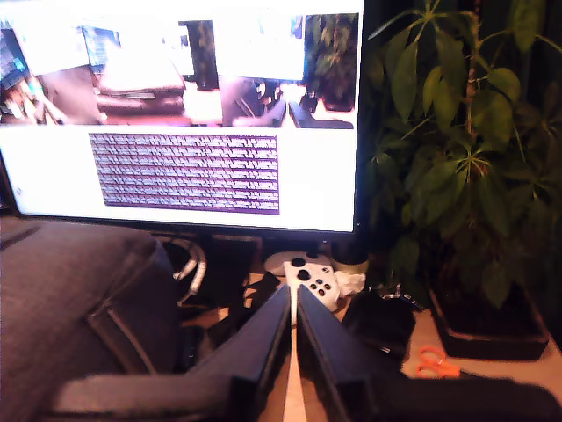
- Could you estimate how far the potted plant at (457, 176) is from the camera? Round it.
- 0.43 metres
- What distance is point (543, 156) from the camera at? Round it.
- 0.43 metres
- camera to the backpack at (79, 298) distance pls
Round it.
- 0.36 metres
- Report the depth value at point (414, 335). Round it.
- 0.53 metres
